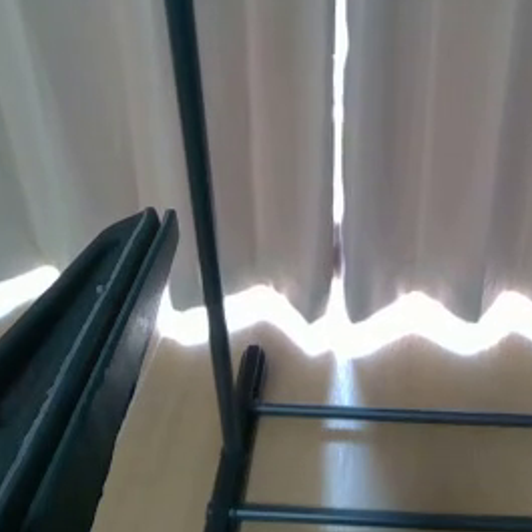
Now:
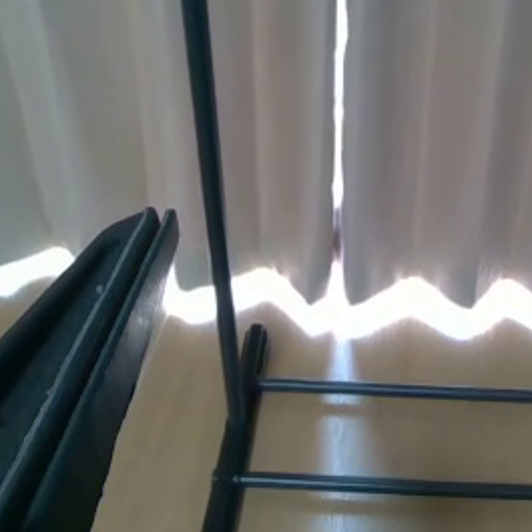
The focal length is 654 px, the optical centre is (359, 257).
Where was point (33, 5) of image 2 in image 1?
[12, 16]
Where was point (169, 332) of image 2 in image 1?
[162, 354]
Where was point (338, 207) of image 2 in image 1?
[338, 220]
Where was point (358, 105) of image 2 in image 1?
[356, 118]
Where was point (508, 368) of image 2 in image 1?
[515, 388]
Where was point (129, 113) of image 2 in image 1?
[116, 127]
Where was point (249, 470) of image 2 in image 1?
[246, 502]
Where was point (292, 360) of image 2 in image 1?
[290, 383]
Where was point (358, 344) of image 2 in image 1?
[359, 363]
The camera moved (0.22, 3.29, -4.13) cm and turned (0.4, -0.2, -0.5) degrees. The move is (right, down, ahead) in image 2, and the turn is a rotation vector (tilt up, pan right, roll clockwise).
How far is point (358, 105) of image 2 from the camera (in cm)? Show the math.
Match in image 1: (356, 118)
Lens distortion: small
Corrected for the turn = (356, 118) rotated by (-0.4, 0.2, 0.5) degrees = (359, 123)
Parallax in y = 123 − 105 = 18 px
Pixels from centre = 123 − 257 = -134 px
Depth = (focal length × move down − pixels from centre × move ahead) / parallax = (654 × 3.29 − (-134) × (-4.13)) / 18 = (2151.66 − 553.42) / 18 = 1598.24 / 18 = 88.8 cm
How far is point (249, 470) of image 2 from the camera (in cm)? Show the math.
Match in image 1: (246, 502)
Lens distortion: small
Corrected for the turn = (246, 502) rotated by (-0.4, 0.2, 0.5) degrees = (246, 506)
Parallax in y = 506 − 470 = 36 px
Pixels from centre = 506 − 257 = 249 px
Depth = (focal length × move down − pixels from centre × move ahead) / parallax = (654 × 3.29 − 249 × (-4.13)) / 36 = (2151.66 − (-1028.37)) / 36 = 3180.03 / 36 = 88.3 cm
